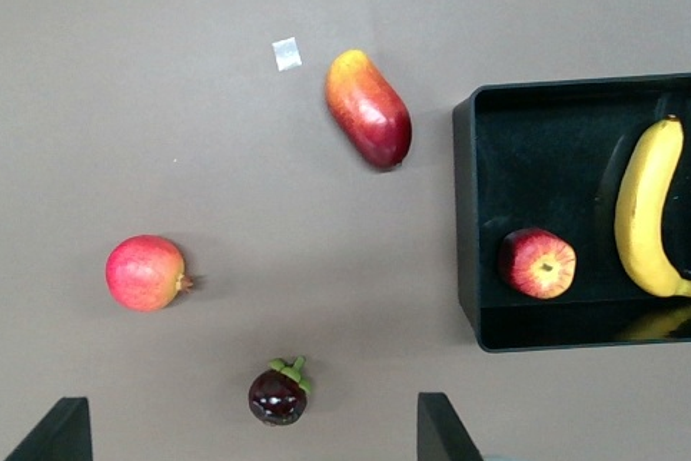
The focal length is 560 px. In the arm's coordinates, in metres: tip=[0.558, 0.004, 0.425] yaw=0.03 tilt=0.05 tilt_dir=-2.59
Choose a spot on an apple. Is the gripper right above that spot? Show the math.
Apple: pixel (537, 262)
Going straight down, the gripper lands at: (300, 210)
Error right in the image ≈ 0.229 m
Error up in the image ≈ -0.046 m
Image right, in the arm's axes = (cos(yaw), sin(yaw)) = (cos(0.03), sin(0.03)) = (1.000, 0.030)
Image up, in the arm's axes = (-sin(yaw), cos(yaw)) = (-0.030, 1.000)
Move = error right · image right + error up · image up = 0.229 · (1.000, 0.030) + (-0.046) · (-0.030, 1.000) = (0.230, -0.039) m
Target = tip + move = (0.558, 0.004) + (0.230, -0.039) = (0.788, -0.035) m
Length of the move = √(0.230² + (-0.039)²) = 0.233 m
Lined up (within 0.02 m)? 0.233 ≥ 0.02, so no
